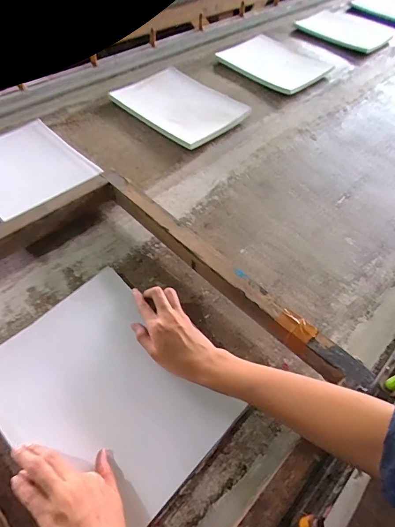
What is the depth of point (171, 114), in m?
0.79
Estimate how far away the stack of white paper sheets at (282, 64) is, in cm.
97.0
